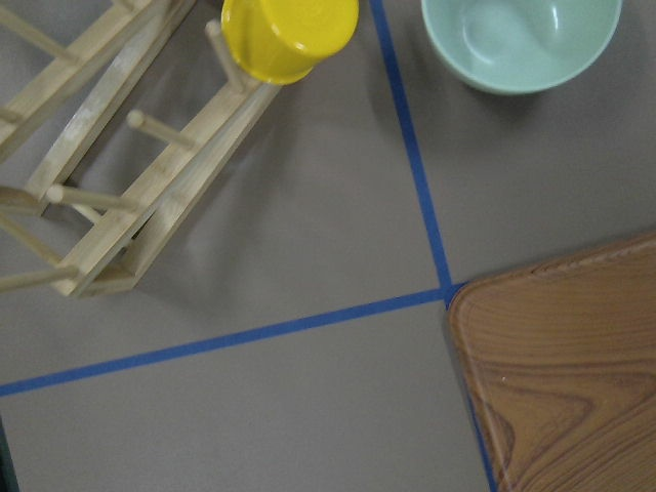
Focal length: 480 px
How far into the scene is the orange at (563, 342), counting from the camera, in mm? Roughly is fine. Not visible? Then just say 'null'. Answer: null
What distance separates the surface at (237, 447) from the camera, in mm? Roughly is fine. Answer: 399
Locate the yellow cup with one point. Not visible? Then just say 'null'. Answer: (287, 36)
i need the depth for the surface at (241, 445)
Use mm. Roughly is fine. Answer: 399
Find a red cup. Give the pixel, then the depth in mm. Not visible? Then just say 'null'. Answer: null
